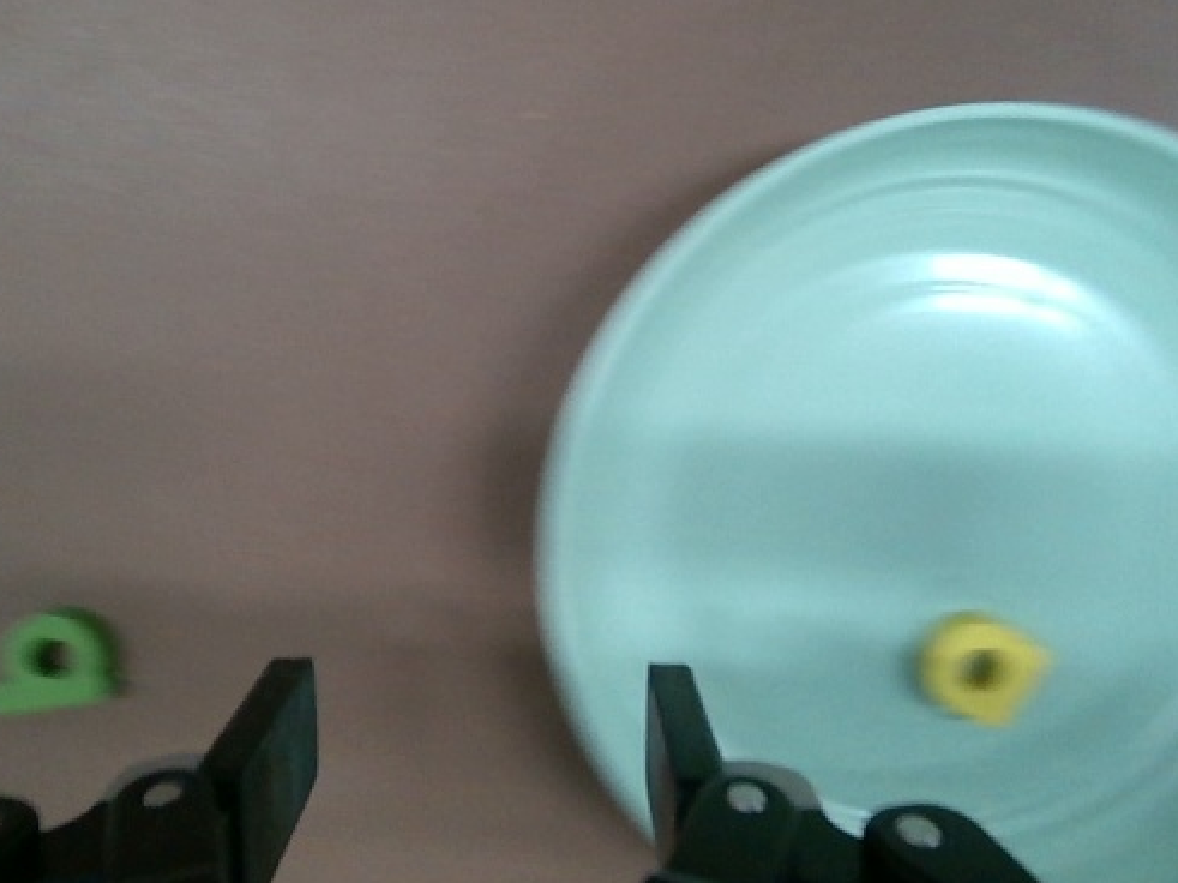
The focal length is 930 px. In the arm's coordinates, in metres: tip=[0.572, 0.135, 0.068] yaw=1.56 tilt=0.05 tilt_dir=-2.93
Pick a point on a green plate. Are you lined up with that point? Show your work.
Green plate: at (975, 358)
Where the gripper would land: (504, 590)
Error right in the image ≈ 0.115 m
Error up in the image ≈ 0.057 m
Image right, in the arm's axes = (cos(yaw), sin(yaw)) = (cos(1.56), sin(1.56)) = (0.011, 1.000)
Image up, in the arm's axes = (-sin(yaw), cos(yaw)) = (-1.000, 0.011)
Move = error right × image right + error up × image up = 0.115 × (0.011, 1.000) + 0.057 × (-1.000, 0.011) = (-0.056, 0.116) m
Target = tip + move = (0.572, 0.135) + (-0.056, 0.116) = (0.516, 0.251) m
Length of the move = √((-0.056)² + 0.116²) = 0.129 m
Lined up (within 0.02 m)? 0.129 ≥ 0.02, so no
